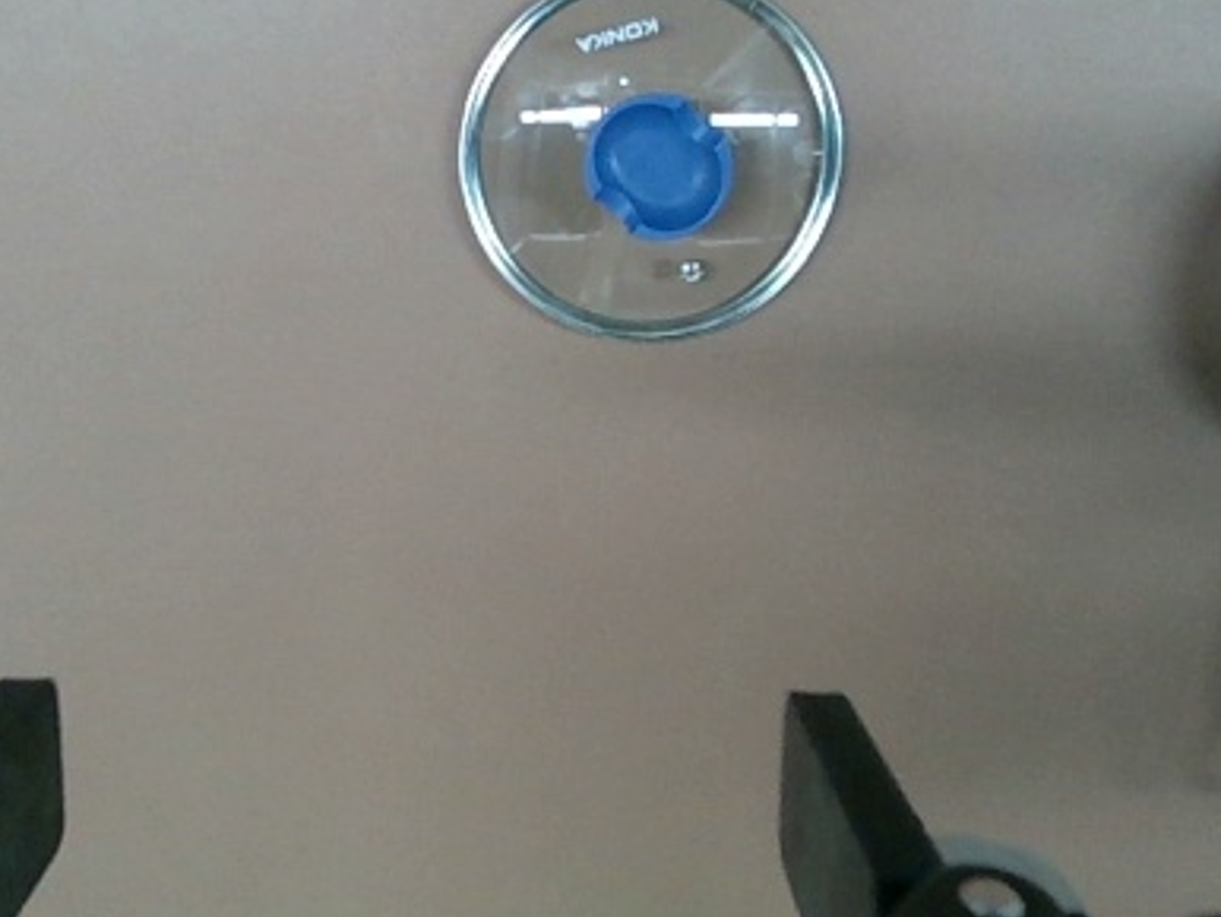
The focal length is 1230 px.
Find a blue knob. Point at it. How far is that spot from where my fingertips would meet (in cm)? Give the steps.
Where the fingertips would meet: at (423, 761), depth: about 16.4 cm
Blue knob: at (662, 166), depth: about 50.7 cm
Ahead = object depth - fingertip depth = 50.7 - 16.4 = 34.3 cm
Right of the fingertips: about 7.7 cm
Down from the fingertips: about -11.7 cm
Total distance = sqrt(ahead^2 + right^2 + down^2) = sqrt(34.3^2 + 7.7^2 + (-11.7)^2) = 37.0 cm
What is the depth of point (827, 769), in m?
0.13
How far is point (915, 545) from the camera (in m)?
0.60
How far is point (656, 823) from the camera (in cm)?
64.1
